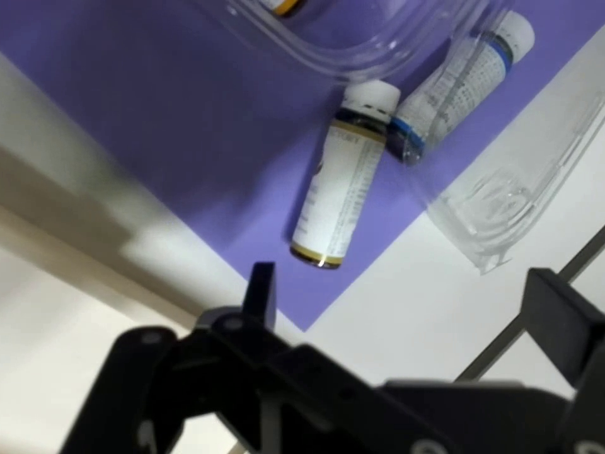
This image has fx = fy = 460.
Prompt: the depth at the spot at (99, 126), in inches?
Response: Roughly 6.3 in

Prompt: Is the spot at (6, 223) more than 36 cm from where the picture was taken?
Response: No

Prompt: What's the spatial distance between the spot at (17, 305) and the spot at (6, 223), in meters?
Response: Roughly 0.039 m

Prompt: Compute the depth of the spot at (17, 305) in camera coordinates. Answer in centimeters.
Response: Roughly 16.7 cm

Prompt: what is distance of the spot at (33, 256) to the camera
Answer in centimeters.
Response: Roughly 14.3 cm

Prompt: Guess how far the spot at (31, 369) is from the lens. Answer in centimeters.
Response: Roughly 17.7 cm

